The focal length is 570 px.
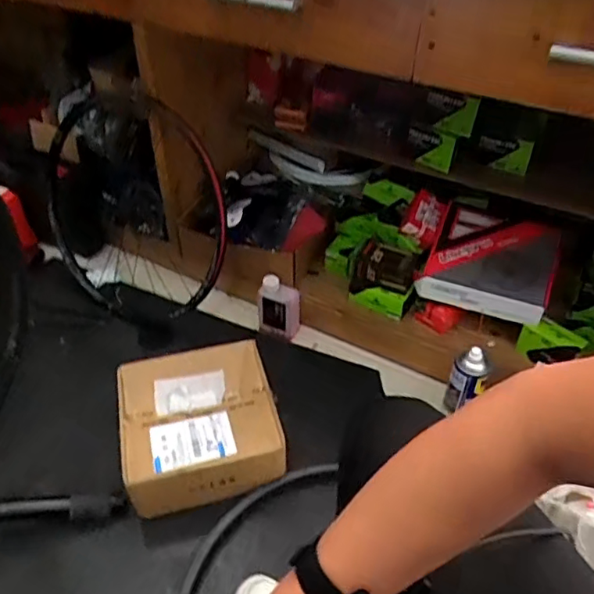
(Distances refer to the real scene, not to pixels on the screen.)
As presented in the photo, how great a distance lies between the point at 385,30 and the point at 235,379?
25.92 inches

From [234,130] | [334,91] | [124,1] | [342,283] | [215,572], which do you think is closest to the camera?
[215,572]

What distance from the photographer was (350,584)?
14.58 inches

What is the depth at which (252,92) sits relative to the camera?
54.26 inches

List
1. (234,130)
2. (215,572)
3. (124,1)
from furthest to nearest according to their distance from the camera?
(234,130), (124,1), (215,572)

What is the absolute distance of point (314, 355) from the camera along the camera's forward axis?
1.304 m

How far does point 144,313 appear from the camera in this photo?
4.725ft

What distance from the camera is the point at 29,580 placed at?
94.9cm

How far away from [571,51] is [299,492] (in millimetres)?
807

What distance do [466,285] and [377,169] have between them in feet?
1.228

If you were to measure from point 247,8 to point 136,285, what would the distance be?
75.9 centimetres

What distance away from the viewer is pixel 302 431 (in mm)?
1252

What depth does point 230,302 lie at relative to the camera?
1447mm

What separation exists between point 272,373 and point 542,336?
1.901 ft

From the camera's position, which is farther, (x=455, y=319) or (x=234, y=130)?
(x=234, y=130)

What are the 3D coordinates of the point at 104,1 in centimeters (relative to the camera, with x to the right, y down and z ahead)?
(-36.8, -56.3, 108.8)

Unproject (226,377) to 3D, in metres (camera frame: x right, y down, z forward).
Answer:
(-0.136, 0.155, 1.095)

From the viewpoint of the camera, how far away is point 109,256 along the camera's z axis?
150.4 centimetres

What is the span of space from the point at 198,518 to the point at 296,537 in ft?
0.585

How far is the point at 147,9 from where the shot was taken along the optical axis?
1058 mm

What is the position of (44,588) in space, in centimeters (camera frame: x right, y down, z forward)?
(-41.9, 48.4, 94.9)

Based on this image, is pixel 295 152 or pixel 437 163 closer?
pixel 437 163

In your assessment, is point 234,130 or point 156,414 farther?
point 234,130
